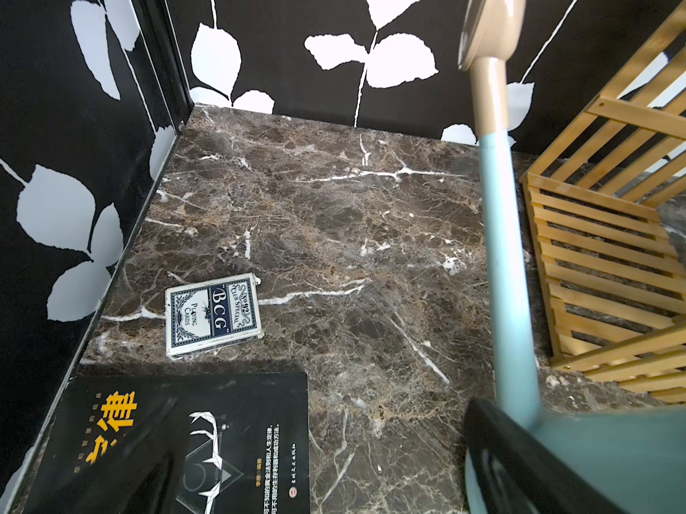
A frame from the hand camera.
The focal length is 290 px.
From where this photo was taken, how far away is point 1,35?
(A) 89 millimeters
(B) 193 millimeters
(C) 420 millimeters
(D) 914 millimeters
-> B
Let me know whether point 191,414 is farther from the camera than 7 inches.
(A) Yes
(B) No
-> A
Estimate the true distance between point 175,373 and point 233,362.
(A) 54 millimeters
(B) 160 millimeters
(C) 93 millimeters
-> A
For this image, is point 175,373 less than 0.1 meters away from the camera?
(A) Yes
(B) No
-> B
